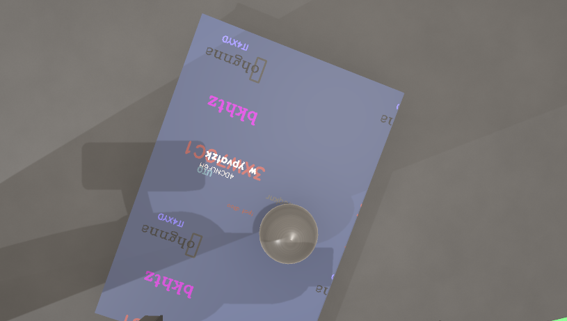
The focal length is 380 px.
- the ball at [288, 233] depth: 23.5 centimetres
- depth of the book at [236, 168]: 27.0 centimetres
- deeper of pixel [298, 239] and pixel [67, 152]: pixel [67, 152]
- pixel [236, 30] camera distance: 26.4 centimetres
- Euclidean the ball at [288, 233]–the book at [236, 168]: 6.4 centimetres
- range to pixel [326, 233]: 27.7 centimetres
